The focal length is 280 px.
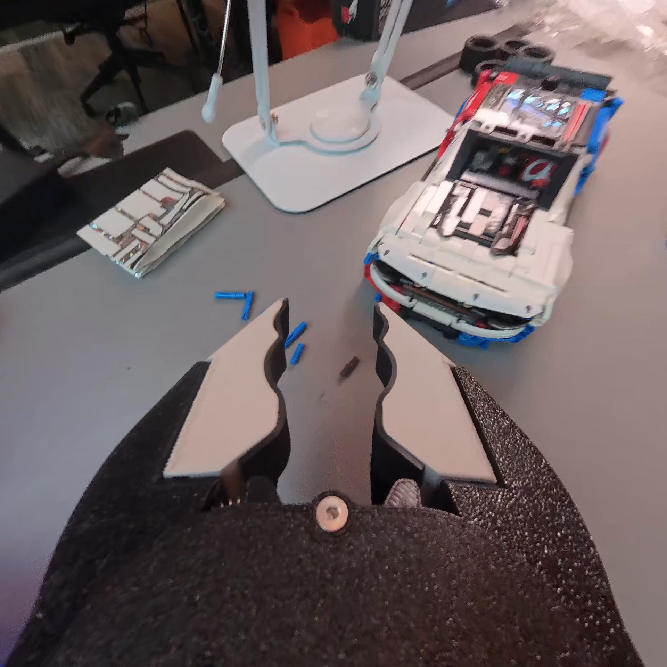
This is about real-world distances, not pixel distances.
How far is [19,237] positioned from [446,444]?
1.272ft

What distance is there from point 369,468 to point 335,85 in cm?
43.1

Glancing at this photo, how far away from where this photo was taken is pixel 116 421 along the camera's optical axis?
18.2 cm

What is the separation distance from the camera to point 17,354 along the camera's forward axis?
0.677 ft

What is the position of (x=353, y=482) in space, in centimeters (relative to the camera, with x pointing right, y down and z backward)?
(1.1, 8.6, -16.2)

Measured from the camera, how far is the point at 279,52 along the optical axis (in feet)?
5.69

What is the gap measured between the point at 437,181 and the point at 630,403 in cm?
19.1

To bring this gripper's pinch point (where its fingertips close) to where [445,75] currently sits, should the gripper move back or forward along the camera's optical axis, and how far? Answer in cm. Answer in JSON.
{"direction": "forward", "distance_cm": 20.4}

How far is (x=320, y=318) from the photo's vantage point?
0.689ft

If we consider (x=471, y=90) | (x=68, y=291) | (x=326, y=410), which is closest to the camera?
(x=326, y=410)

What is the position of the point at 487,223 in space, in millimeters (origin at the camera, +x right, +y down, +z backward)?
(98, -70, -178)

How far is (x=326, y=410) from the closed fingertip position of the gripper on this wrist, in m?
0.07

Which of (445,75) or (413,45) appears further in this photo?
(413,45)

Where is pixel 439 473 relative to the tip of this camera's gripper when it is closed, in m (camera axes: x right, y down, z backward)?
(0.024, 0.046, 0.090)

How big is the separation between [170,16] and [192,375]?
330.2 cm

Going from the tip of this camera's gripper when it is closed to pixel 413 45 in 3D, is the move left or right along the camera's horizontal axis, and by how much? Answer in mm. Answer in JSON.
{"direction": "right", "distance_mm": 113}

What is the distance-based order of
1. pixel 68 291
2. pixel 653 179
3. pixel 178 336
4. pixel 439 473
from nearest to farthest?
pixel 439 473
pixel 178 336
pixel 68 291
pixel 653 179

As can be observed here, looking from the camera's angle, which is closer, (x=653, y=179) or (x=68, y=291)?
(x=68, y=291)

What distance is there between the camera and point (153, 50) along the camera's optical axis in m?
1.79

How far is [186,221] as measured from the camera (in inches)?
9.61

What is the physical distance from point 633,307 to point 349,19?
0.51m

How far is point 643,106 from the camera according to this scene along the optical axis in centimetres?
30.9

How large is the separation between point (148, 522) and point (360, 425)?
0.13 meters

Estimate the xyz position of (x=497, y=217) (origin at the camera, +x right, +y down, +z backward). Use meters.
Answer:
(0.105, -0.074, -0.179)

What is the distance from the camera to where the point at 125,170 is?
0.30 meters

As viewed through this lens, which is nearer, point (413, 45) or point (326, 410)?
point (326, 410)

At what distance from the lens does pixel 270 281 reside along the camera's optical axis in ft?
0.74
